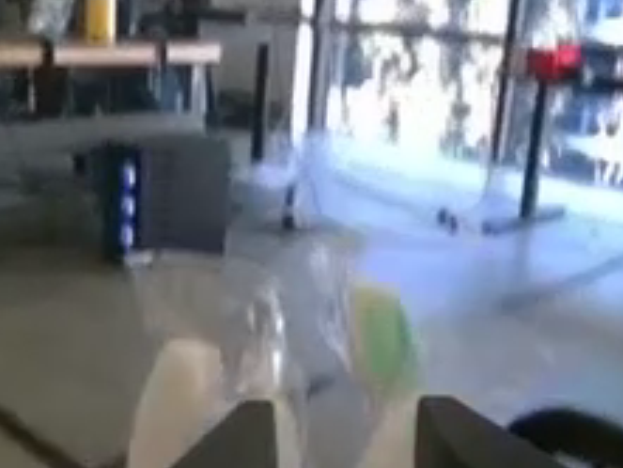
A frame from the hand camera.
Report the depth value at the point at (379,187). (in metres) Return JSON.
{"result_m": 4.96}
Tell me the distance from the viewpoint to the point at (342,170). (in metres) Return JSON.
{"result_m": 5.15}
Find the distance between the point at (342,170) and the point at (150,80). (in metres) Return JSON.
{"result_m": 1.66}
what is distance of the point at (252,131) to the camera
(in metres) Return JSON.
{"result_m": 4.71}
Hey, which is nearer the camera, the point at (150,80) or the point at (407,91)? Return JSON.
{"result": "point at (150,80)"}
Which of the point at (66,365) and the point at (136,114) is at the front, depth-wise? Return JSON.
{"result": "point at (66,365)"}
